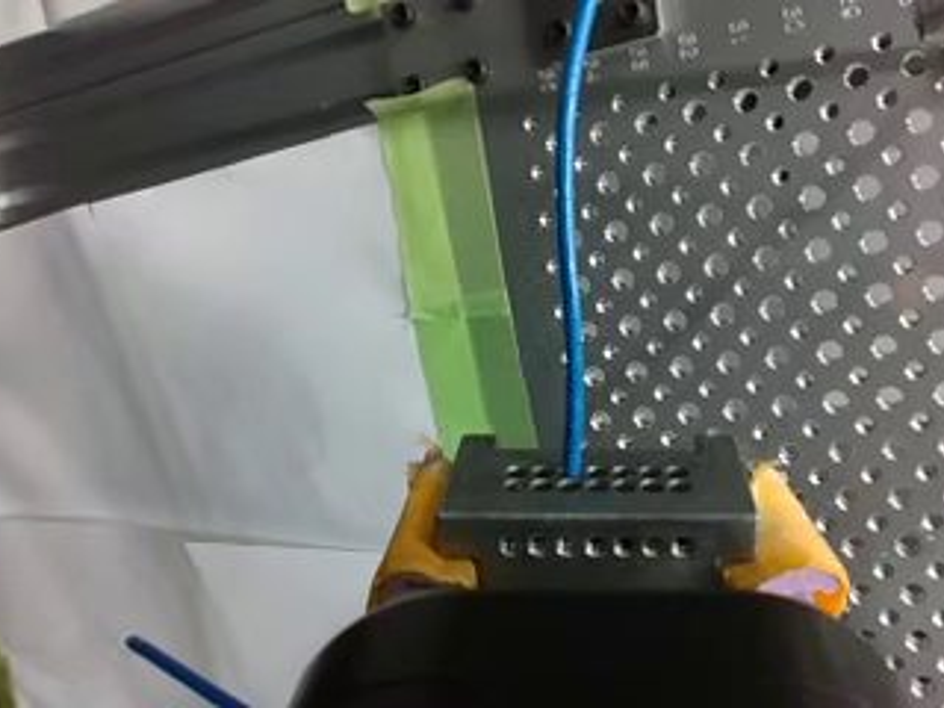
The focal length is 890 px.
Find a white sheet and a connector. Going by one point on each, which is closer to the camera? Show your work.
White sheet: at (175, 340), depth ≈ 47.9 cm
Connector: at (597, 494), depth ≈ 11.8 cm
Compare the depths: 11.8 < 47.9
Answer: connector
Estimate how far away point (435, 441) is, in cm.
42.3
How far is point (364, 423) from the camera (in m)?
0.438
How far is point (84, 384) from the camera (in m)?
0.518
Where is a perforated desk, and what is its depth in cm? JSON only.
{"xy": [898, 296], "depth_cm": 33.5}
